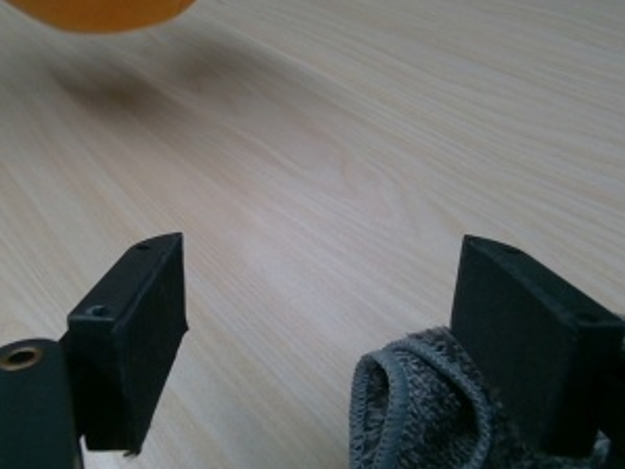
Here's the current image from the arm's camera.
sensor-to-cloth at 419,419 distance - 11.4 centimeters
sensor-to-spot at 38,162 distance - 25.2 centimeters
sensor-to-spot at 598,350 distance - 6.9 centimeters
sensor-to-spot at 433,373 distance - 10.5 centimeters
